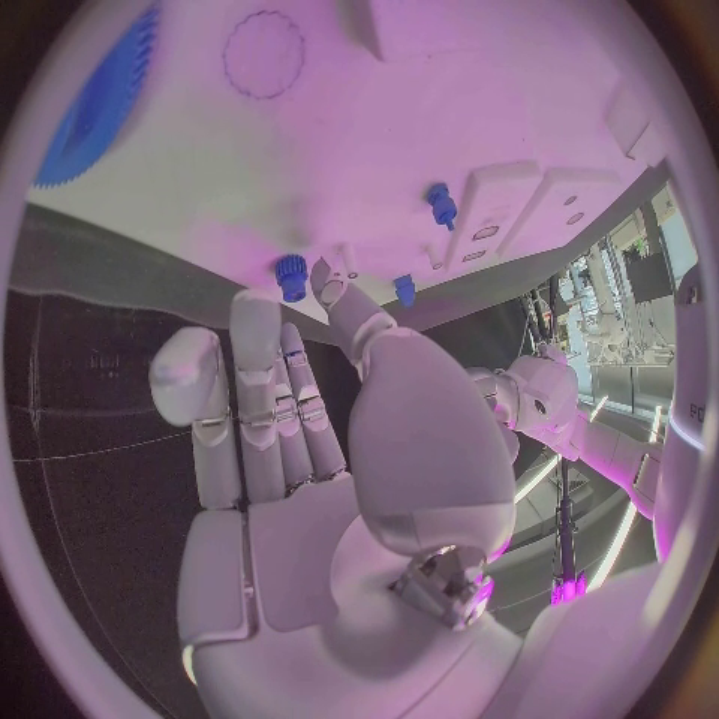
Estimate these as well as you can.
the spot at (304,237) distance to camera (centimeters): 11.5
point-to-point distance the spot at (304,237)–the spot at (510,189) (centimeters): 13.8
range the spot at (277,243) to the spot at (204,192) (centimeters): 5.4
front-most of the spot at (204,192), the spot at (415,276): spot at (204,192)
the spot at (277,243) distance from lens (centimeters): 11.2
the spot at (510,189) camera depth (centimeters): 8.9
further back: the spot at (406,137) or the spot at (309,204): spot at (309,204)
